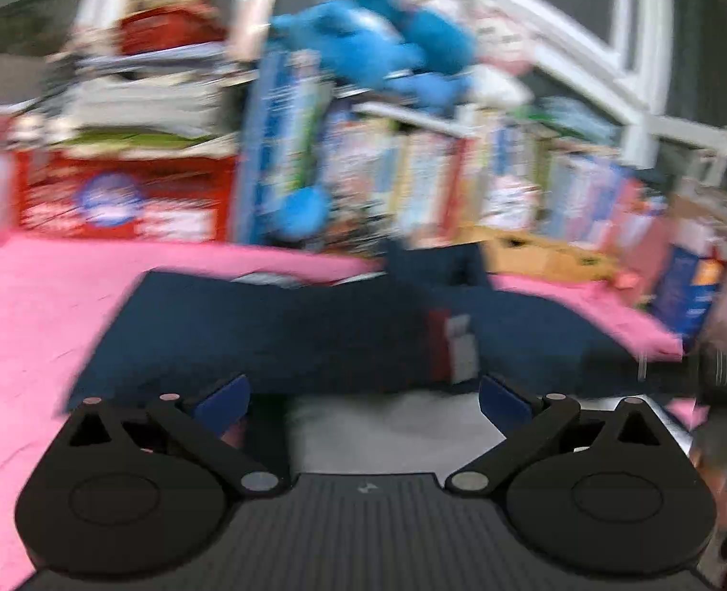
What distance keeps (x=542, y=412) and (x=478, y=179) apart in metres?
0.564

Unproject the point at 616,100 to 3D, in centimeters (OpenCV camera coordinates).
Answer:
(69.5, -53.4, 69.8)

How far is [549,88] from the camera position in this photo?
0.649 metres

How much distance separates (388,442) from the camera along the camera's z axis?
199 mm

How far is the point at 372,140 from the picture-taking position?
504 millimetres

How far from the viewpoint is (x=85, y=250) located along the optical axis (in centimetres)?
35.7

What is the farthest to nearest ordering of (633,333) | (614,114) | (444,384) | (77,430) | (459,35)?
1. (614,114)
2. (633,333)
3. (459,35)
4. (444,384)
5. (77,430)

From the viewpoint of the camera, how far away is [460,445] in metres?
0.202

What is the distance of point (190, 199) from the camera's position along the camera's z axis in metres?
0.419

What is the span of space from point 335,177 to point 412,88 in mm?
188

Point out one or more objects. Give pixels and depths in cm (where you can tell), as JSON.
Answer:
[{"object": "red box", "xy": [123, 200], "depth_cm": 38.9}, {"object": "navy blue garment", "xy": [296, 334]}]

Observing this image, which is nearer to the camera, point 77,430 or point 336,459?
point 77,430

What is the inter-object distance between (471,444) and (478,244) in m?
0.324

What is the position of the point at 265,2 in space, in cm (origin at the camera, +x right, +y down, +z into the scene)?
(-13.1, -38.7, 34.4)

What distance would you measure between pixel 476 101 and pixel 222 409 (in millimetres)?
625

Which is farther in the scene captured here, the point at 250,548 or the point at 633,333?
the point at 633,333

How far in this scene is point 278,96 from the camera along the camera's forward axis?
40.9 centimetres

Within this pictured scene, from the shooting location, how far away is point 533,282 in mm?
622
